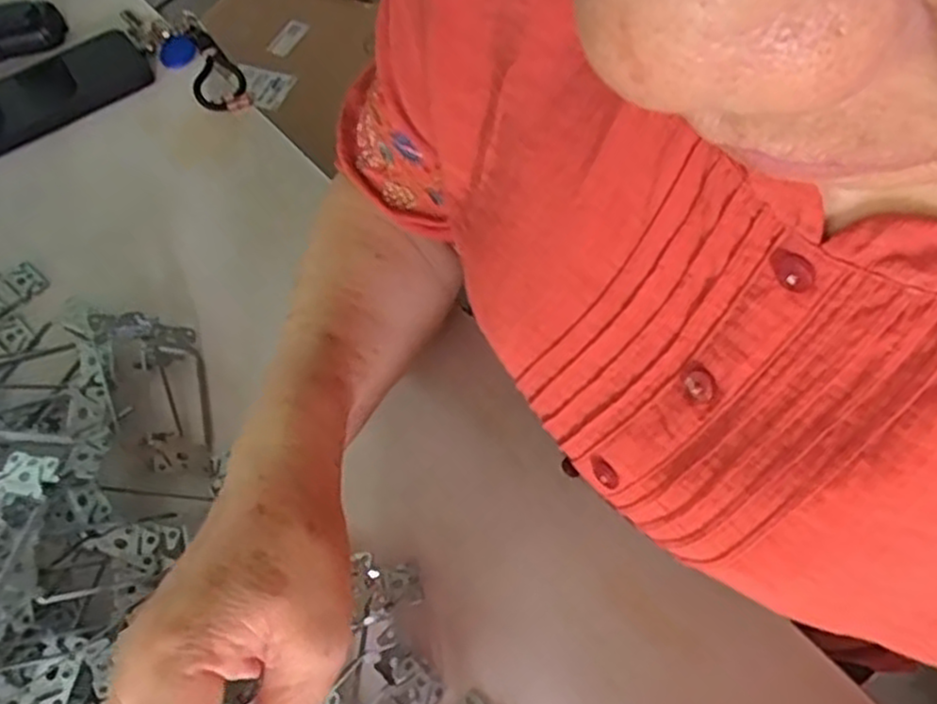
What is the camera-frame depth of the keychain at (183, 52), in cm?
62.9
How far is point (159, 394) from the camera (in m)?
0.427
